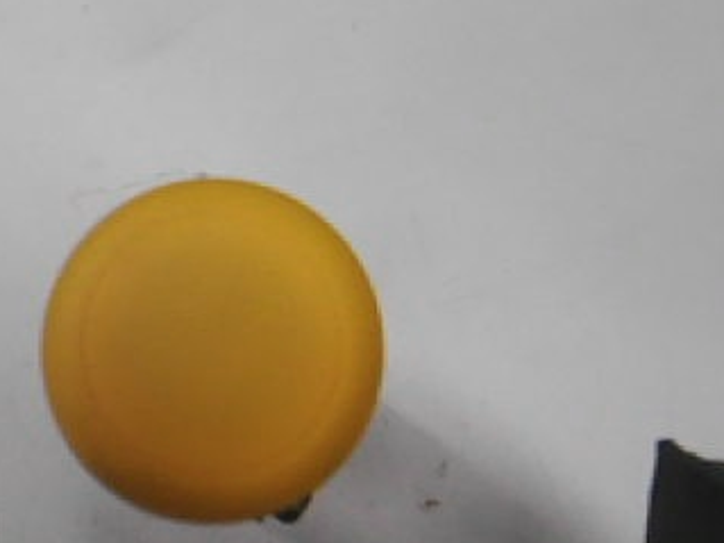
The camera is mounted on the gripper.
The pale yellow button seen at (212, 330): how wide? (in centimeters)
Approximately 3.8 centimeters.

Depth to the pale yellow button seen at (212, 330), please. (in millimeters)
Approximately 124 millimeters.

